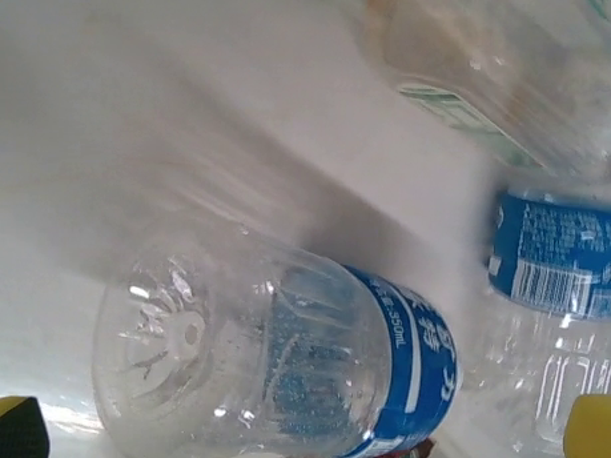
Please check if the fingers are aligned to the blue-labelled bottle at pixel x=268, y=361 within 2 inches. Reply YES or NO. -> YES
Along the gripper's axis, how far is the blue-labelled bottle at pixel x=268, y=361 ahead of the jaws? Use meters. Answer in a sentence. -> Ignoring sideways offset, the blue-labelled bottle at pixel x=268, y=361 is ahead of the fingertips along the approach axis by 0.054 meters.
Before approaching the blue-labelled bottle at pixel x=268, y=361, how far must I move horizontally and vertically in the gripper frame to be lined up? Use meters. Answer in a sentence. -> The alignment correction needed for the blue-labelled bottle at pixel x=268, y=361 in the gripper frame is 0.010 meters left and 0.033 meters down.
